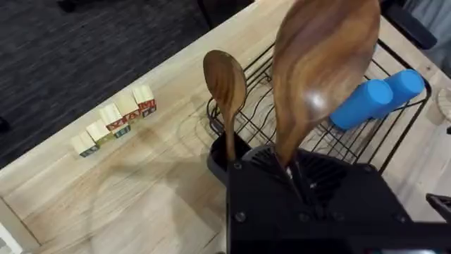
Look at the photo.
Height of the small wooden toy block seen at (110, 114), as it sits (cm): 6
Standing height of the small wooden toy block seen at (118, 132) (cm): 3
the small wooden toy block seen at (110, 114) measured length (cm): 4
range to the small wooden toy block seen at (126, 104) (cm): 43
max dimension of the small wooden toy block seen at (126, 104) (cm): 5
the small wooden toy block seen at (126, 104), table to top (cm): 6
